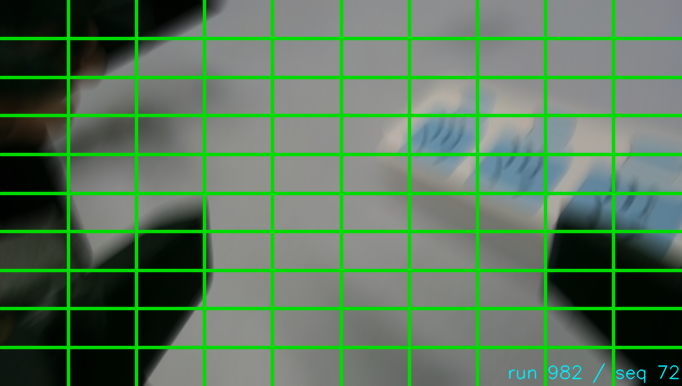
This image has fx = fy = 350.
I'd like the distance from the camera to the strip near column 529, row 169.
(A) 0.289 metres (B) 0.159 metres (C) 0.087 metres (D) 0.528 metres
(B)
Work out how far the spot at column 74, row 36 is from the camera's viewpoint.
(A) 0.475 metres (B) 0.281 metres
(B)
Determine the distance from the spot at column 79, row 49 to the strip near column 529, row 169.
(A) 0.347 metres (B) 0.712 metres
(A)
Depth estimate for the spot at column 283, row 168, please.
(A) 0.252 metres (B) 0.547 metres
(A)
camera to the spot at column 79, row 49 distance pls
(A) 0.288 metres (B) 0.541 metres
(A)
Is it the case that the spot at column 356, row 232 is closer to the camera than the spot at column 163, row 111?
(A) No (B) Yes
(B)
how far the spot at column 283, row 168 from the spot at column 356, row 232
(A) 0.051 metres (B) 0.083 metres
(B)
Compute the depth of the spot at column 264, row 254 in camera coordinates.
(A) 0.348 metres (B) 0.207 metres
(B)
